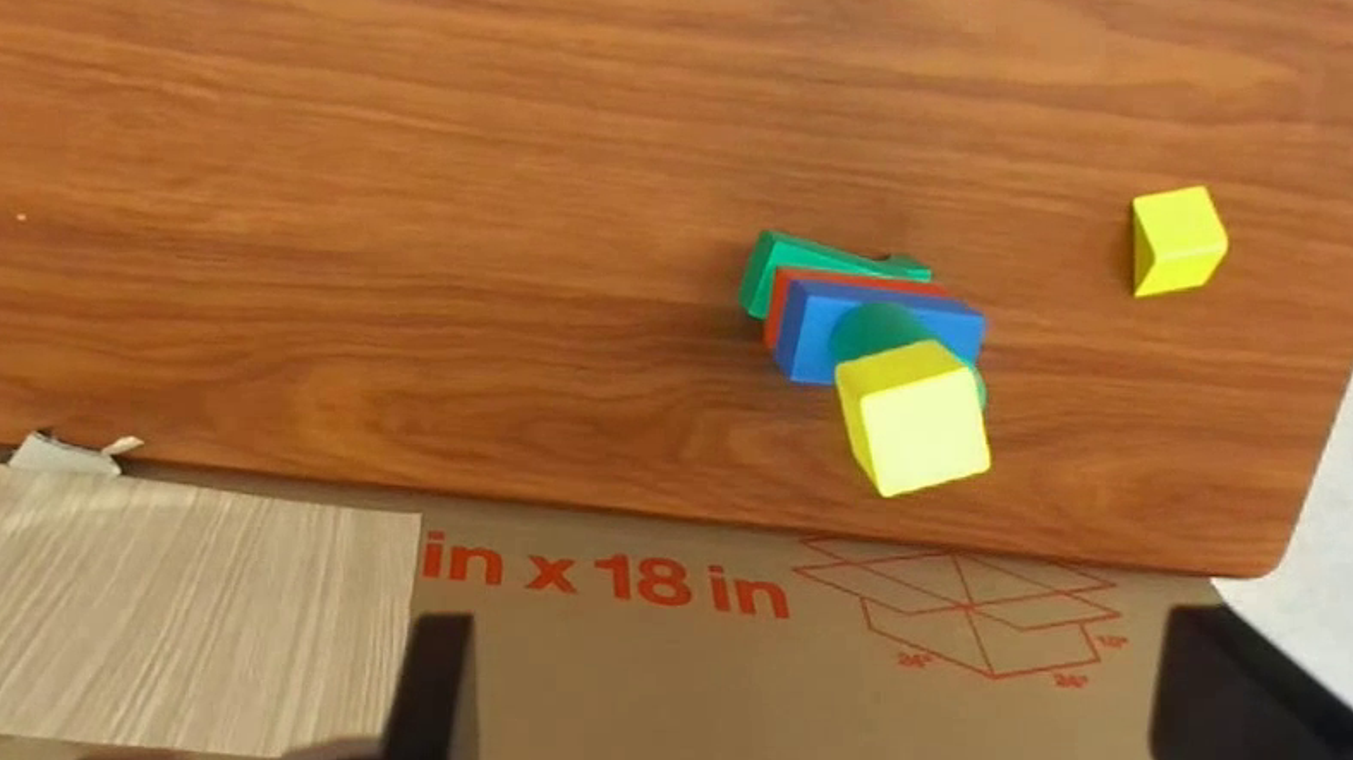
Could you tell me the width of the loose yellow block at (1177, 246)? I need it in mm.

36 mm

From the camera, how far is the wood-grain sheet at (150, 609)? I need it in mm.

481 mm

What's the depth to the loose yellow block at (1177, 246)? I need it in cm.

50.1 cm

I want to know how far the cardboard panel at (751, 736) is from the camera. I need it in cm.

48.0 cm

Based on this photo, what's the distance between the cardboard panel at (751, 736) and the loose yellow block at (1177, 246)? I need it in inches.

10.2 in

